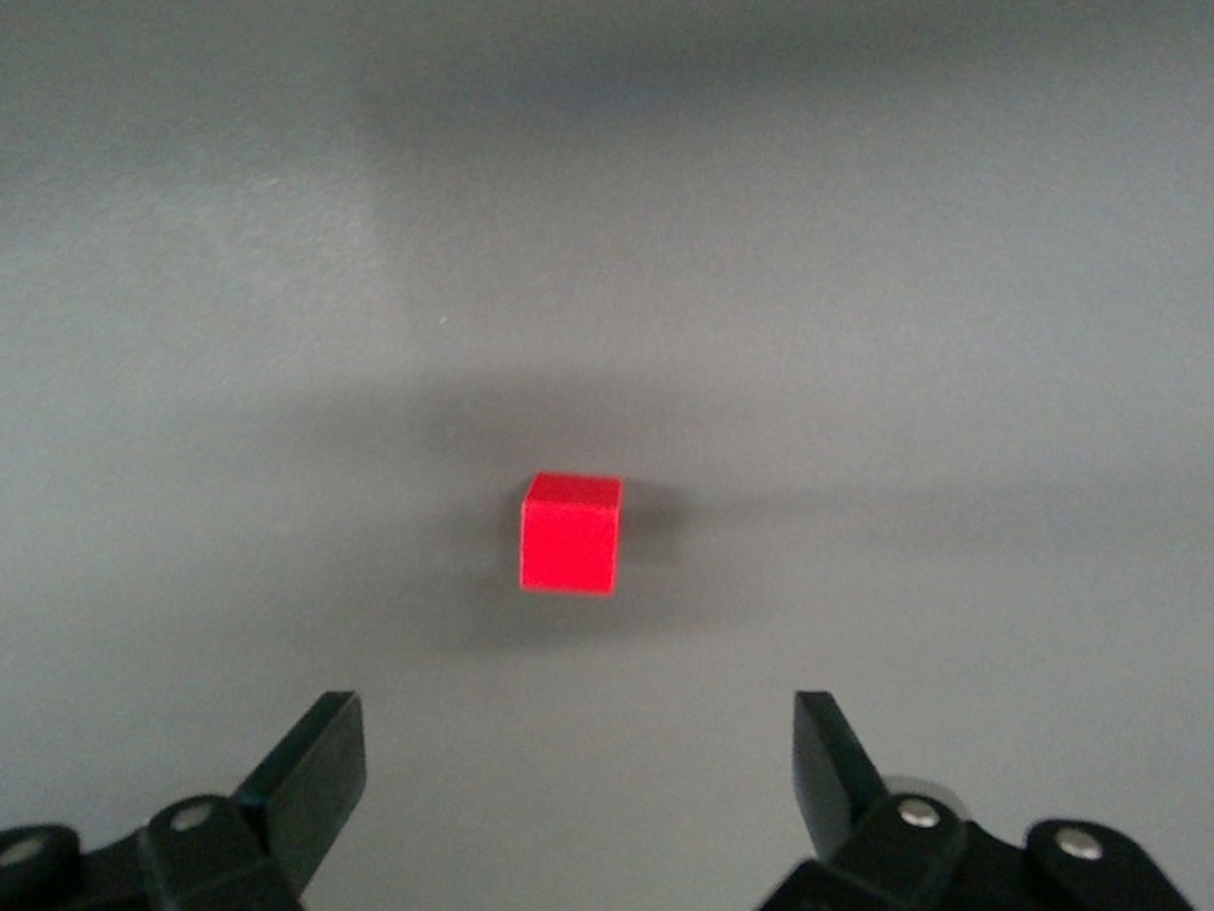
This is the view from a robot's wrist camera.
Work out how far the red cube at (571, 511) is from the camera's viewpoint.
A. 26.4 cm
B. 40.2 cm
A

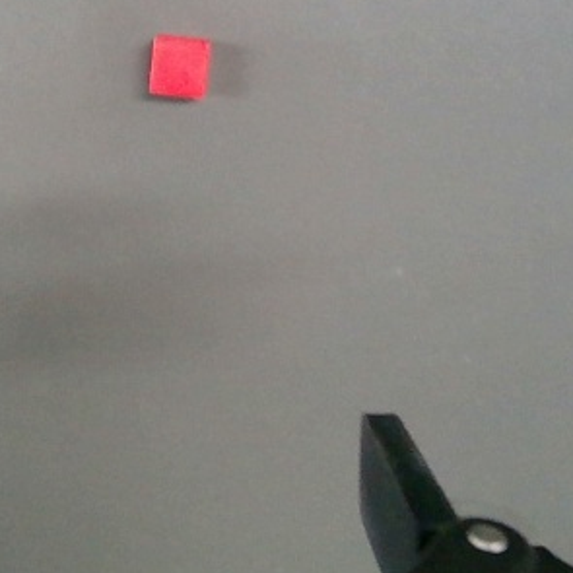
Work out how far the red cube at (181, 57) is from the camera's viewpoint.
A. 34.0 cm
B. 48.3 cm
B

